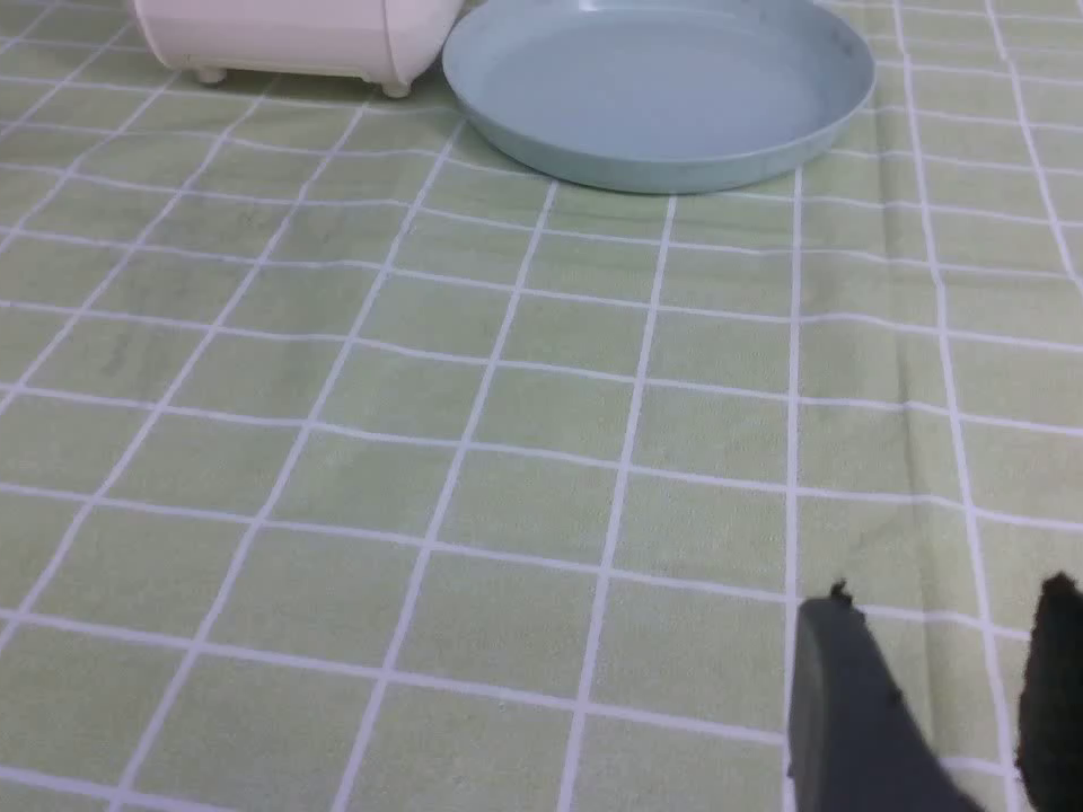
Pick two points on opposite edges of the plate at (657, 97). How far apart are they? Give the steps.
Actual size ≈ 17.7 cm
Edge pixels: (458, 96), (869, 96)
Size in pixels = 869 - 458 = 411 px
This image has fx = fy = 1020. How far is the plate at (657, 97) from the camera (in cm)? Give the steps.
Distance from the camera = focal length × actual size / size in pixels = 1020 × 17.7 / 411 = 43.9 cm
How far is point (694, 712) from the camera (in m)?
0.240
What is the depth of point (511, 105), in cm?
45.7
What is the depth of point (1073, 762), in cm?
9.8
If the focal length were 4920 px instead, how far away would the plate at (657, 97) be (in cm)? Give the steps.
Distance from the camera = focal length × actual size / size in pixels = 4920 × 17.7 / 411 = 211.9 cm
